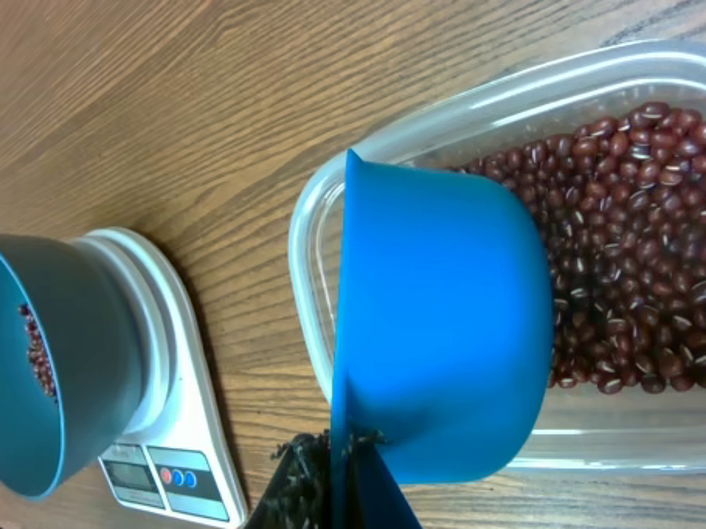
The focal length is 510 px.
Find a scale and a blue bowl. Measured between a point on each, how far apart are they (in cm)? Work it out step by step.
Scale: pixel (168, 467), depth ≈ 36.5 cm
Blue bowl: pixel (36, 435), depth ≈ 35.9 cm
Offset in the image plane ≈ 9.7 cm
Depth offset = 36.5 - 35.9 = 0.6 cm
Total distance = √(offset in the image plane² + depth offset²) = √(9.7² + 0.6²) = 9.7 cm
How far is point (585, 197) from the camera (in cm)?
17.4
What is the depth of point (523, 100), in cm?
14.0
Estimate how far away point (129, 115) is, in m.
0.353
